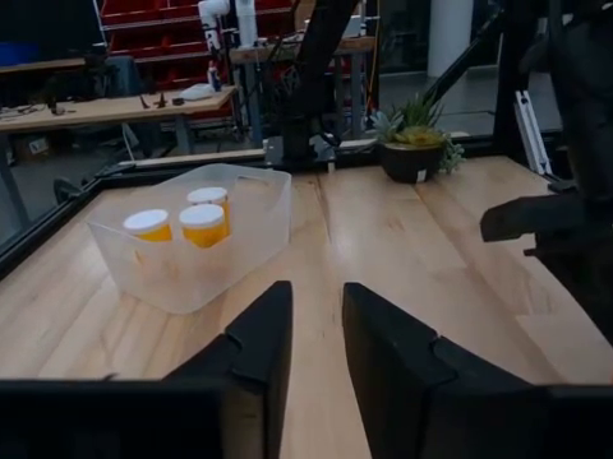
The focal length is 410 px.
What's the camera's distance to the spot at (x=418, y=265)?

approx. 44.2 cm

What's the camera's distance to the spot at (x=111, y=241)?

approx. 39.2 cm

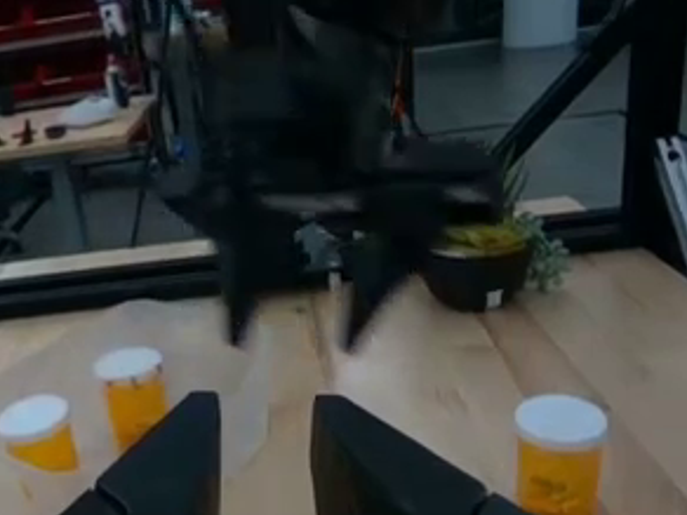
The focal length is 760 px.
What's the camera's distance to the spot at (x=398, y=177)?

approx. 36.7 cm

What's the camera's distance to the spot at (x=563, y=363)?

approx. 62.2 cm

